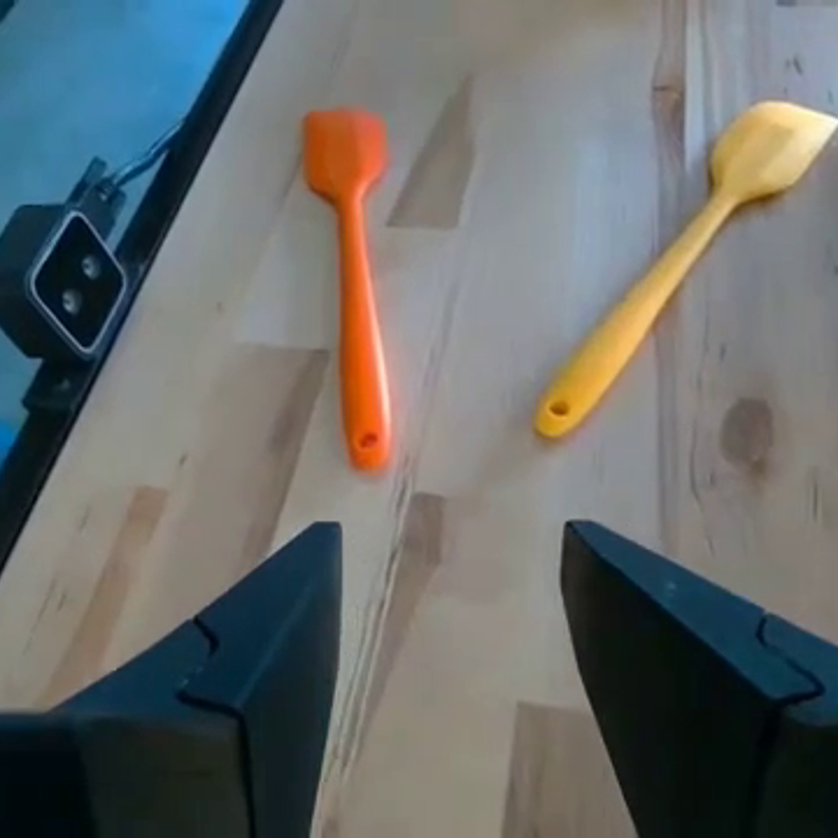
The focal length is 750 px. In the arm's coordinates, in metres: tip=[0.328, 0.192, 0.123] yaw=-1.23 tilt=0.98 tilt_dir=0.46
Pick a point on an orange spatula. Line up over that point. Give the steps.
Orange spatula: at (343, 138)
Where the gripper would land: (506, 741)
Gap right in the image ≈ -0.054 m
Gap up in the image ≈ 0.266 m
Image right, in the arm's axes = (cos(yaw), sin(yaw)) = (cos(-1.23), sin(-1.23)) = (0.334, -0.942)
Image up, in the arm's axes = (-sin(yaw), cos(yaw)) = (0.942, 0.334)
Move = gap right × image right + gap up × image up = -0.054 × (0.334, -0.942) + 0.266 × (0.942, 0.334) = (0.233, 0.140) m
New position = tip + move = (0.328, 0.192) + (0.233, 0.140) = (0.561, 0.332) m
Distance to move = √(0.233² + 0.140²) = 0.272 m
Lined up already (within 0.02 m)? 0.272 ≥ 0.02, so no
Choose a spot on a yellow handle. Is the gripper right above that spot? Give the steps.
Yellow handle: at (580, 382)
Where the gripper would land: (506, 741)
Gap right in the image ≈ 0.036 m
Gap up in the image ≈ 0.117 m
Image right, in the arm's axes = (cos(yaw), sin(yaw)) = (cos(-1.23), sin(-1.23)) = (0.334, -0.942)
Image up, in the arm's axes = (-sin(yaw), cos(yaw)) = (0.942, 0.334)
Move = gap right × image right + gap up × image up = 0.036 × (0.334, -0.942) + 0.117 × (0.942, 0.334) = (0.122, 0.005) m
New position = tip + move = (0.328, 0.192) + (0.122, 0.005) = (0.450, 0.197) m
Distance to move = √(0.122² + 0.005²) = 0.122 m
Lined up (within 0.02 m)? 0.122 ≥ 0.02, so no
